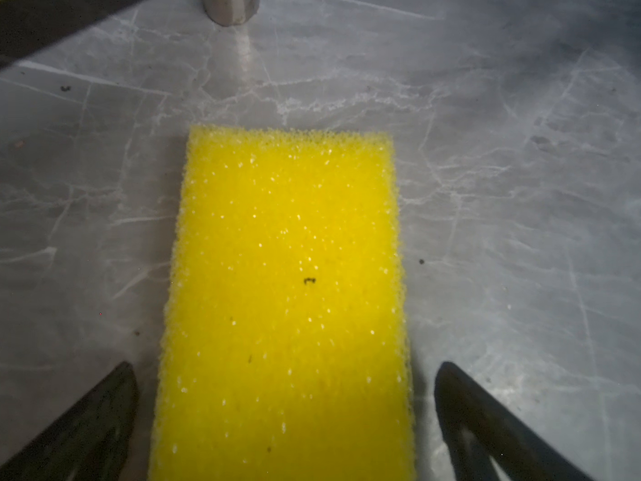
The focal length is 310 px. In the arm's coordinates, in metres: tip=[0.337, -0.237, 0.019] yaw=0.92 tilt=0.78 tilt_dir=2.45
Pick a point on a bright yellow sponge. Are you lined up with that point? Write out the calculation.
Bright yellow sponge: at (284, 395)
Where the gripper would land if lowered vertically: (285, 383)
Offset right in the image ≈ -0.001 m
Offset up in the image ≈ -0.001 m
Image right, in the arm's axes = (cos(yaw), sin(yaw)) = (cos(0.92), sin(0.92)) = (0.606, 0.796)
Image up, in the arm's axes = (-sin(yaw), cos(yaw)) = (-0.796, 0.606)
Move = offset right × image right + offset up × image up = -0.001 × (0.606, 0.796) + (-0.001) × (-0.796, 0.606) = (0.000, -0.001) m
Target = tip + move = (0.337, -0.237) + (0.000, -0.001) = (0.337, -0.238) m
Length of the move = √(0.000² + (-0.001)²) = 0.001 m
Lined up (within 0.02 m)? 0.001 < 0.02, so yes
